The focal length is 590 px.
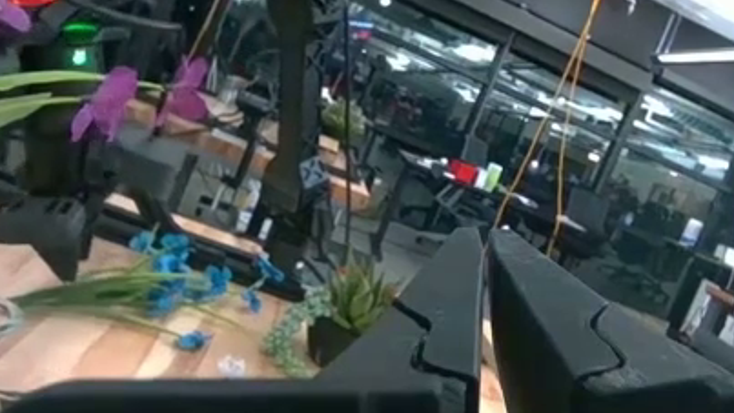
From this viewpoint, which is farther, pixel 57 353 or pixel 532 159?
pixel 532 159

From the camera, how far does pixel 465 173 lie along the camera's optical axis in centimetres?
404.7

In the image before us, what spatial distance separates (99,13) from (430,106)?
13.295ft

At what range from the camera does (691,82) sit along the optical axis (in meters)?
4.363

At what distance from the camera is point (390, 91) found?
4.392 m

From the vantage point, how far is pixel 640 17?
4271 millimetres

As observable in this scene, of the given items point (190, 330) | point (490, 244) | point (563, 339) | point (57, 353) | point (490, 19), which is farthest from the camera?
point (490, 19)

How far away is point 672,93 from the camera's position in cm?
437.5

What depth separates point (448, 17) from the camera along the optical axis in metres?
4.292

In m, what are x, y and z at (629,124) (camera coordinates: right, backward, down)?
(2.045, -4.410, -0.635)

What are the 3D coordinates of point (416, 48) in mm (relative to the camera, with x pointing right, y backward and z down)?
(368, -4334, -1173)

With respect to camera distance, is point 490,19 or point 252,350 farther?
point 490,19

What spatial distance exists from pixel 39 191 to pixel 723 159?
507.8 cm

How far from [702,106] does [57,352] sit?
4.926 m

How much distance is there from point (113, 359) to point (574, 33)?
4.422 meters

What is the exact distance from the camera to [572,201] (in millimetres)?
4471

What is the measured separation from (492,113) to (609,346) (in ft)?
14.741

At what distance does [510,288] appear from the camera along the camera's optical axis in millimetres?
84

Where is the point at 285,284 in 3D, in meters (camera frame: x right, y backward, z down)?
(-0.097, -0.758, 0.094)

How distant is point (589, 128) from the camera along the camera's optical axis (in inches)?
173.88

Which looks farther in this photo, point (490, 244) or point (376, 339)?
point (490, 244)

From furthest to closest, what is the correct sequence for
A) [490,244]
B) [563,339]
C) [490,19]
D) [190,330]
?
[490,19] → [190,330] → [490,244] → [563,339]

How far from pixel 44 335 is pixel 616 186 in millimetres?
4548
